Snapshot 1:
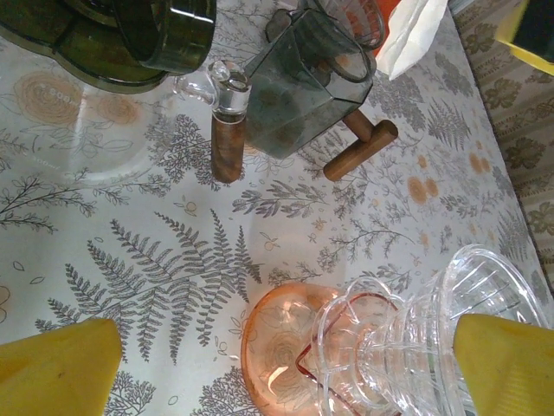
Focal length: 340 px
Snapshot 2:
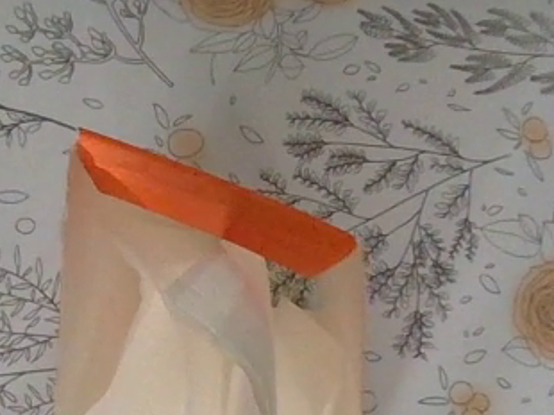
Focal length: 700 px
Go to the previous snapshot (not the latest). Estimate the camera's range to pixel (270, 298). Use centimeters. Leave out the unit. 27.0
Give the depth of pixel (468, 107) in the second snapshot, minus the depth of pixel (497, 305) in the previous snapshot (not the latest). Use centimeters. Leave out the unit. 10.4
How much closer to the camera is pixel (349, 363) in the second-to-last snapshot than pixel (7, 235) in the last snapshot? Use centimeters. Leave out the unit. 5.1
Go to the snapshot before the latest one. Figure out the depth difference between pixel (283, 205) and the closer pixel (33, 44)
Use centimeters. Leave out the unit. 19.3
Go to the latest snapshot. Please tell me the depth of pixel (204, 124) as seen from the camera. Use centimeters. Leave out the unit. 25.5
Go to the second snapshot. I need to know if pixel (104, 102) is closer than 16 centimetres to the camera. Nope.
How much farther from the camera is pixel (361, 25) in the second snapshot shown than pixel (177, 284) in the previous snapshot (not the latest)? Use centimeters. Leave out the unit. 3.8
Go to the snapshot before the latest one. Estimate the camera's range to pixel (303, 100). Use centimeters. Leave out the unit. 25.0
